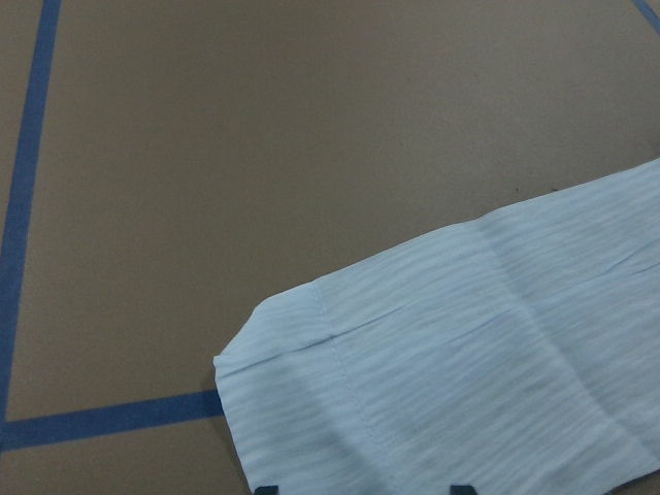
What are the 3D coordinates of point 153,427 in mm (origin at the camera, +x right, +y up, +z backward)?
(-64, -64, -174)

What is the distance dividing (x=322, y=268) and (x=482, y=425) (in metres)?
0.09

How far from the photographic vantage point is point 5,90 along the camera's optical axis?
244 millimetres

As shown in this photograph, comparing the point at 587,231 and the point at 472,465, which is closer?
the point at 472,465

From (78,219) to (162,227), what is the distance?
1.44 inches

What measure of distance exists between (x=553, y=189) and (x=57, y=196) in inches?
9.56

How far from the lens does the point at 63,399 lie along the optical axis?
175 millimetres

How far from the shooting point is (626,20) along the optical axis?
1.109 feet

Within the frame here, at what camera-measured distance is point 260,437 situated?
17.5cm

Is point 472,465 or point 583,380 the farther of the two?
point 583,380

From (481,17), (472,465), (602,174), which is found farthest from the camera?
(481,17)

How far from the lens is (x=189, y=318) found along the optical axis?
0.20 metres

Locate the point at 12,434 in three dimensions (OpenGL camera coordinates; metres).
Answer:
(-0.112, -0.065, -0.168)

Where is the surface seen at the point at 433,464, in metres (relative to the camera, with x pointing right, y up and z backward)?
(0.038, -0.079, -0.176)

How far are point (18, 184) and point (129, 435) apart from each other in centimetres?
12.8

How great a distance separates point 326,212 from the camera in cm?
22.8

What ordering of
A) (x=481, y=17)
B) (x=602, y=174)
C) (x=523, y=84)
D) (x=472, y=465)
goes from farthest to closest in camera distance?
(x=481, y=17)
(x=523, y=84)
(x=602, y=174)
(x=472, y=465)

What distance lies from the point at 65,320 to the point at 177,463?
7.3 cm

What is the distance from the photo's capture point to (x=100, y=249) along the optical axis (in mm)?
206

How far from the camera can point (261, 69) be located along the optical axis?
272mm

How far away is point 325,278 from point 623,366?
133mm

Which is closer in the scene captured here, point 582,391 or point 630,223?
point 582,391

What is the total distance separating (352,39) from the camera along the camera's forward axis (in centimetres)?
29.4
